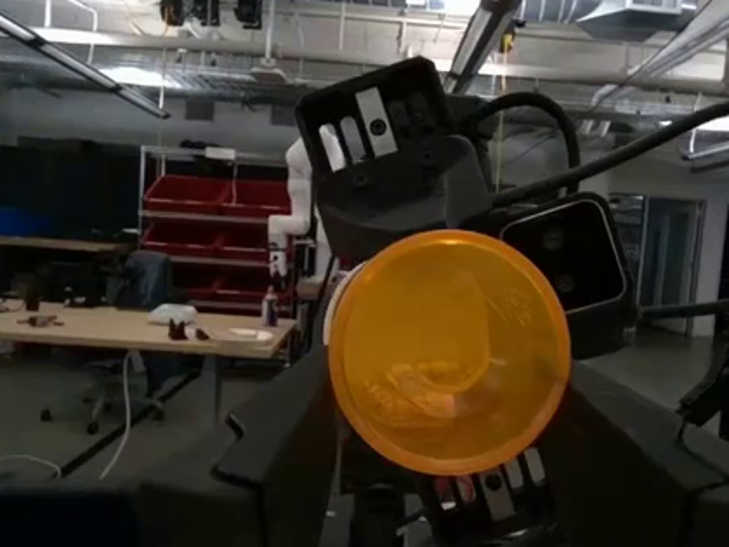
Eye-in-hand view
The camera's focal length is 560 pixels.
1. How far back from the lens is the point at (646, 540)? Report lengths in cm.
I'd estimate 6.5 cm.
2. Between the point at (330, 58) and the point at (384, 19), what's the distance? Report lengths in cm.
About 51.8 cm, straight-line.
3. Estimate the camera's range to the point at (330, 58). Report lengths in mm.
Somewhere near 4521 mm.
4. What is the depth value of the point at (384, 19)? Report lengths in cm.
Maybe 445.7 cm.
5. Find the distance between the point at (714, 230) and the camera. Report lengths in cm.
Somewhere near 525.1 cm.
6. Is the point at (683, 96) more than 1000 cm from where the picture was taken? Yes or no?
no
